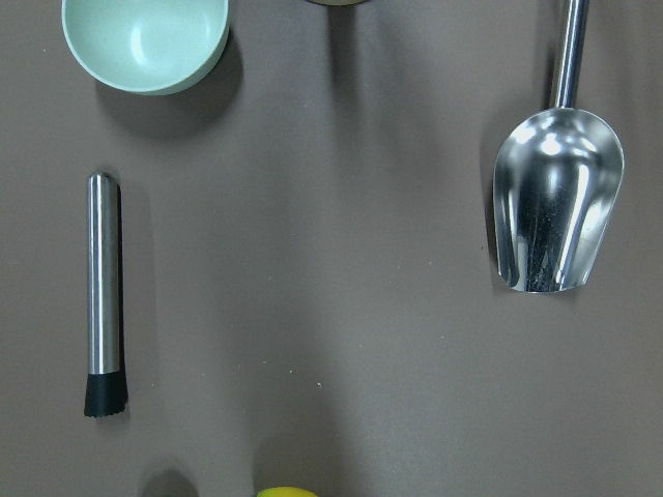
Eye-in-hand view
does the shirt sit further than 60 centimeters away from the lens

I can't find the shirt in this picture.

How much distance separates the camera from the steel muddler?

~40.7 centimeters.

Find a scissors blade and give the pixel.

I don't see any scissors blade in this image.

